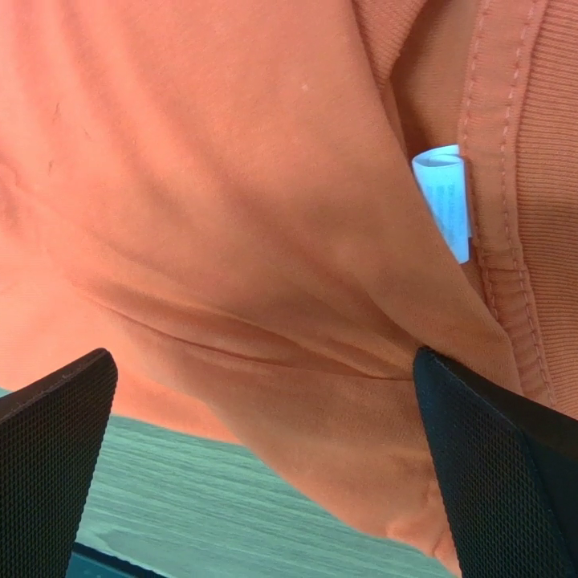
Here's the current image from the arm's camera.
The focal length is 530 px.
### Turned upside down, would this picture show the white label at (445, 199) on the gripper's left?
yes

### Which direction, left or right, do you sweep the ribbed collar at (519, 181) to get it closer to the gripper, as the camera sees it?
left

